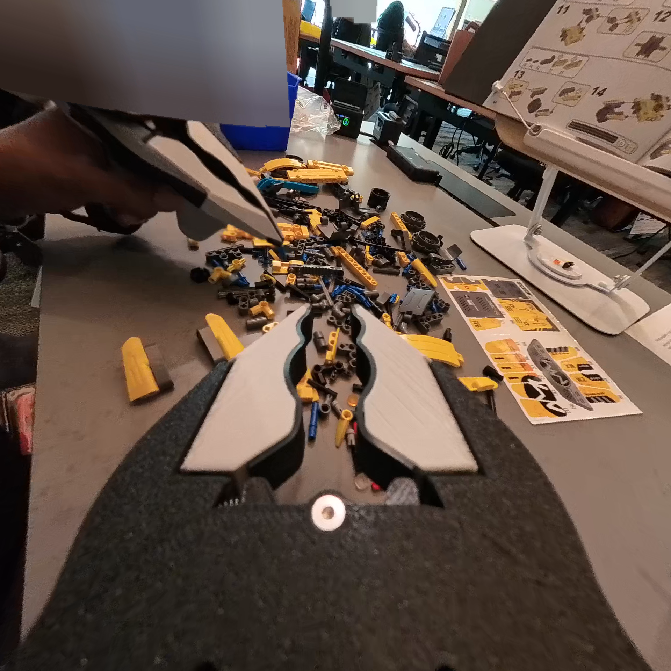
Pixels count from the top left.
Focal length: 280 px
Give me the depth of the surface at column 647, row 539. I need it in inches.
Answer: About 7.1 inches
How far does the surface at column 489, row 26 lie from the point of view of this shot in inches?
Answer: About 14.0 inches
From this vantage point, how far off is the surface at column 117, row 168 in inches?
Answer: About 7.6 inches
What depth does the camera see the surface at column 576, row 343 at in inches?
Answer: About 12.1 inches
